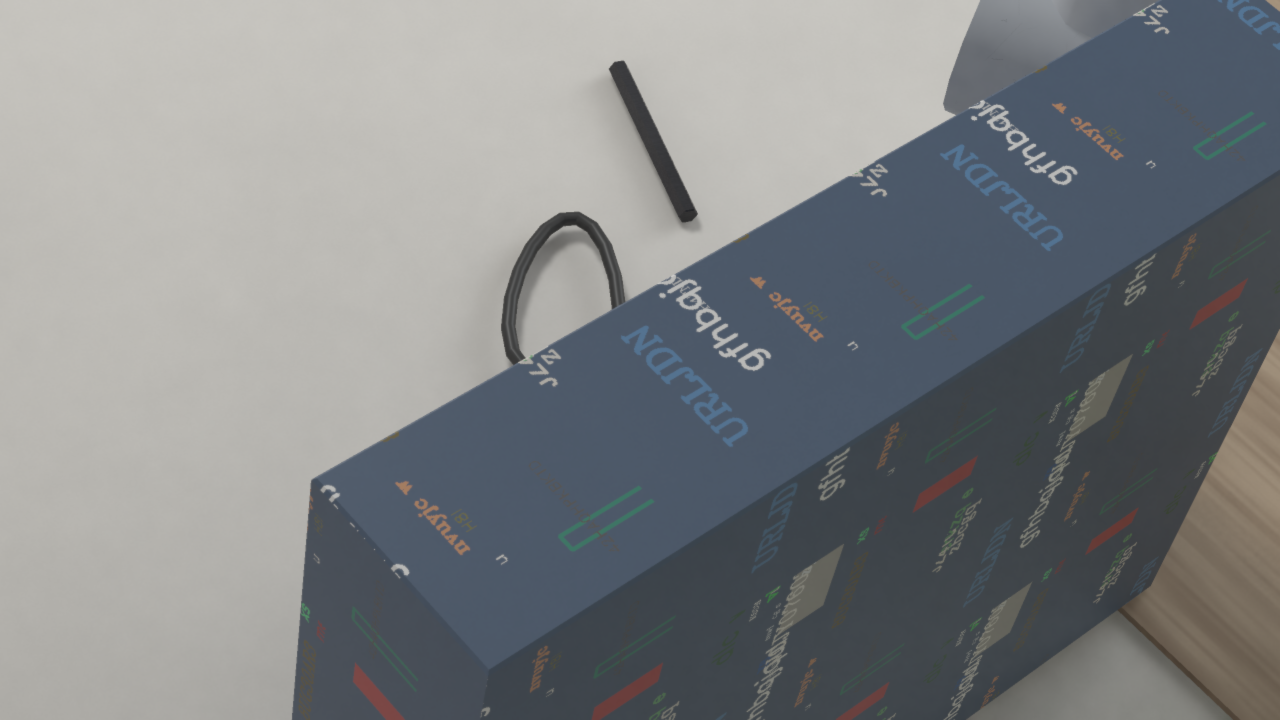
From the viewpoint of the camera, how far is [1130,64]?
66.3 centimetres

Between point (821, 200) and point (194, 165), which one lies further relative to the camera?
point (194, 165)

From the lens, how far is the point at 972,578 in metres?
0.700

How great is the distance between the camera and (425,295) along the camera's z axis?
0.866 metres

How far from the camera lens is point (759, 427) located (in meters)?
0.576

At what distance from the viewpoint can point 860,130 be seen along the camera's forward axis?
940mm

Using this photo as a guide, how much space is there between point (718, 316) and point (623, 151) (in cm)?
33.0

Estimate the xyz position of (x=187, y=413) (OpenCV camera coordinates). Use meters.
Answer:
(-0.136, 0.016, 0.824)

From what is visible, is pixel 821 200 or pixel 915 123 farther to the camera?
pixel 915 123

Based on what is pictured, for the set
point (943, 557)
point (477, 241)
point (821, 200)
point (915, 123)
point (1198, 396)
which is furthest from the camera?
point (915, 123)

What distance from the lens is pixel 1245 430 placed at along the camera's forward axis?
0.875m

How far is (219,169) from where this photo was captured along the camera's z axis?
887mm

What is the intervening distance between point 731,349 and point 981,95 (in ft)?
0.659

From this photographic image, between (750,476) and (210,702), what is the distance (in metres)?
0.251

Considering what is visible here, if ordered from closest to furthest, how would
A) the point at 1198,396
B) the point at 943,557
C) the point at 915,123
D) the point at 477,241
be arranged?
the point at 943,557 → the point at 1198,396 → the point at 477,241 → the point at 915,123

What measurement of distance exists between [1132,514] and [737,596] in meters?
0.205

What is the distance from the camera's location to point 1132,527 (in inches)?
30.34

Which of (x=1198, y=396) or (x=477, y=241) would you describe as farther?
(x=477, y=241)

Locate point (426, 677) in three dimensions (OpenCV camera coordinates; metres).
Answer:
(-0.043, 0.064, 0.552)

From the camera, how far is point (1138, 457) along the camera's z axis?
72.7 centimetres

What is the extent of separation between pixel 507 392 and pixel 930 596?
0.161 m

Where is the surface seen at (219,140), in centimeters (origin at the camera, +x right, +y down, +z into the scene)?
(-13.8, -7.2, 89.5)

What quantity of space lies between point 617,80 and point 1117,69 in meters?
0.299
